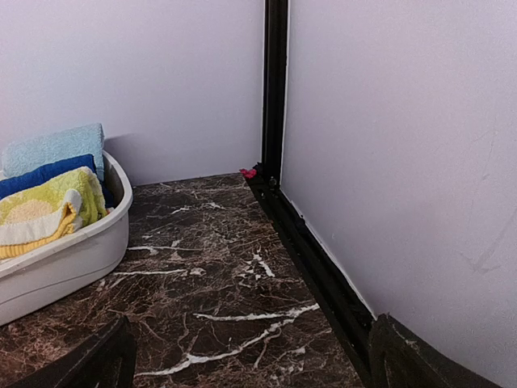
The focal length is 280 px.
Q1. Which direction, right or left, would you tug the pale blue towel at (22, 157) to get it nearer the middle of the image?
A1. right

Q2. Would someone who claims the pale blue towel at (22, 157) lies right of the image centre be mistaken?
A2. yes

